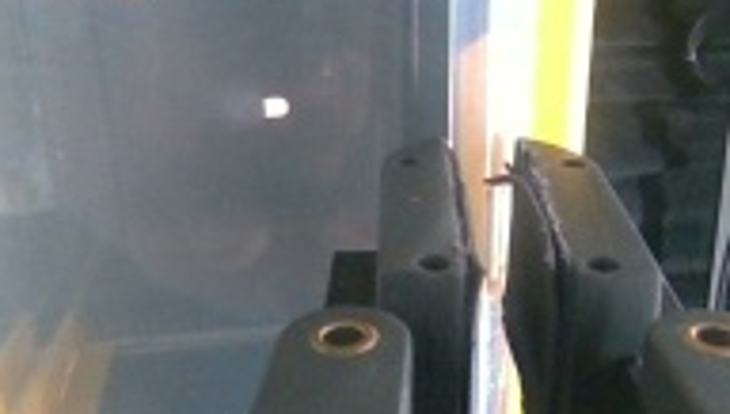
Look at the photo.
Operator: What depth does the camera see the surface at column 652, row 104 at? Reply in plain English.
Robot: Close to 1.90 m.
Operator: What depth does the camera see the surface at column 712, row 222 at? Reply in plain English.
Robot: Close to 2.01 m.
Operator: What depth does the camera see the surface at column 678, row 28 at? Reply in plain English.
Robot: Close to 1.86 m.
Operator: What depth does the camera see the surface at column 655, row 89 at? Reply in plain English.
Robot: Close to 1.89 m.
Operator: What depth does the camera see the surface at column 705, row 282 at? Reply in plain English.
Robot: Close to 2.07 m.
